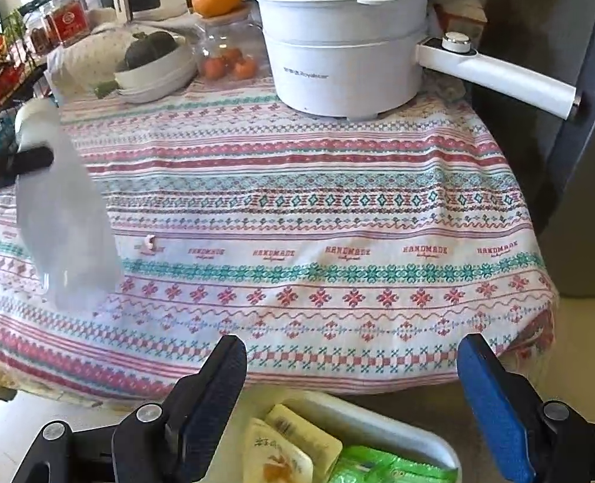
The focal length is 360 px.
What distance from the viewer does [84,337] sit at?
309mm

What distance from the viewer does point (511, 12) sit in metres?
0.50

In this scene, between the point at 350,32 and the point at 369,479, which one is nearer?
the point at 369,479

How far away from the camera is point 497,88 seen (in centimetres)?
34.3

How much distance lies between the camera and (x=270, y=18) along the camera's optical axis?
0.38 meters

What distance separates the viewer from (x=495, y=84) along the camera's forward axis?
0.34 metres

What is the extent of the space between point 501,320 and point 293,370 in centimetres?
16.7

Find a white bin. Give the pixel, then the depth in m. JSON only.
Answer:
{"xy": [433, 450], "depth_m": 0.256}

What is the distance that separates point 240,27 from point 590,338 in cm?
83.6

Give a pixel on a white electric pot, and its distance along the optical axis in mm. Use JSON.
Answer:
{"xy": [345, 51], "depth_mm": 368}

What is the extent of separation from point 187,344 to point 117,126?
0.45 m

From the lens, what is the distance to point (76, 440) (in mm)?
71

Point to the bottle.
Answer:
[66, 215]

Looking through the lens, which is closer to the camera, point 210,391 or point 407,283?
point 210,391

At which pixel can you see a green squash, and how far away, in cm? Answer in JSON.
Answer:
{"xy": [144, 50], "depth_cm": 54.5}

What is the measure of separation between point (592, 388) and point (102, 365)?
73.2 centimetres

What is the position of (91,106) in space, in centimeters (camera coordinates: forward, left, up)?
(63.4, 44.3, 27.8)

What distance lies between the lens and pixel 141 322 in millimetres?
315

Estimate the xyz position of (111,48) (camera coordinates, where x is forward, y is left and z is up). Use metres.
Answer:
(0.674, 0.450, 0.440)

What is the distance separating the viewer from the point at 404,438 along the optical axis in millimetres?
272

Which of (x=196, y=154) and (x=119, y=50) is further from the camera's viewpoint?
(x=119, y=50)

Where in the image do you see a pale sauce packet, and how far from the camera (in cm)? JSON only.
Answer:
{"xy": [286, 462], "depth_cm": 32.1}
